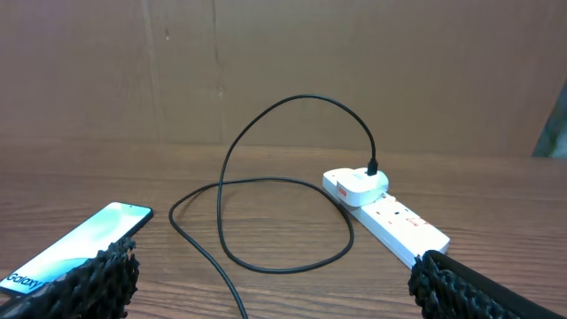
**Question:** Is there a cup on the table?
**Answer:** No, there's no cup in view.

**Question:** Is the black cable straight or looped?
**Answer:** The black cable is looped.

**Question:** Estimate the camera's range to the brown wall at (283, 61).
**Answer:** 57 cm

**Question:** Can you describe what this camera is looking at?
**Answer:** A wooden tabletop with a plain brown panel behind it. A black cable loops across the table and up to a white block at the right, and a flat device with a pale, glowing face lies at the left. Two black ridged gripper fingers show at the bottom corners.

